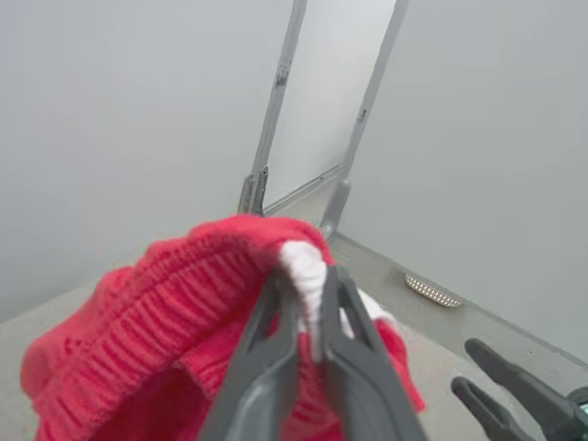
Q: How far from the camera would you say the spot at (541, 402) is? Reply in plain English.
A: The camera is separated from the spot at (541, 402) by 242 mm.
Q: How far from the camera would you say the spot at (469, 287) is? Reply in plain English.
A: The camera is separated from the spot at (469, 287) by 882 mm.
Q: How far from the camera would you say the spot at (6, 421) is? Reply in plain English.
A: The camera is separated from the spot at (6, 421) by 350 mm.
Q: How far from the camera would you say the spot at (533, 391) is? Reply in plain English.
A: The camera is separated from the spot at (533, 391) by 246 mm.
